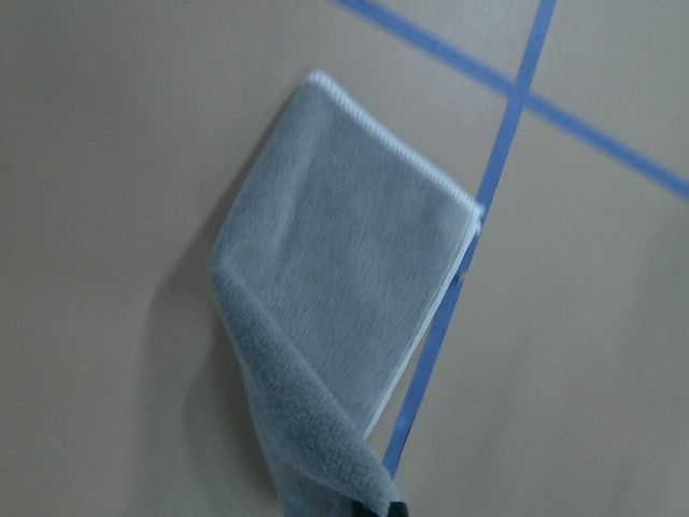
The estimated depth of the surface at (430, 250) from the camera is 268mm.
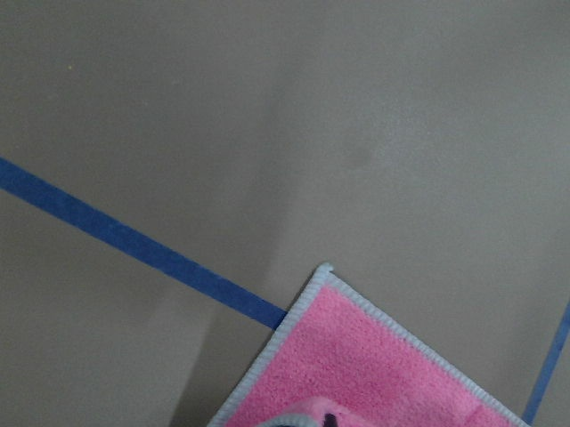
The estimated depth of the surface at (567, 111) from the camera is 254mm.
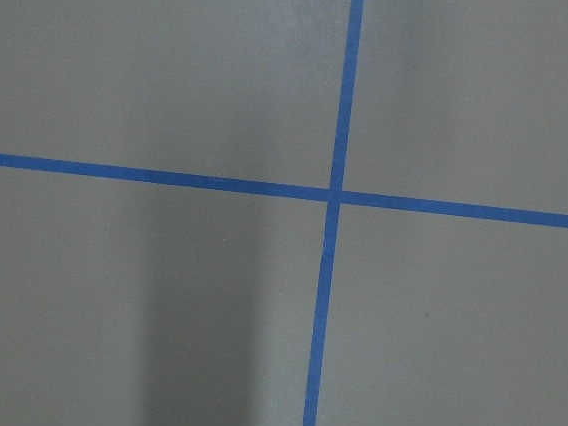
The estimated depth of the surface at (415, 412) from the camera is 369mm.
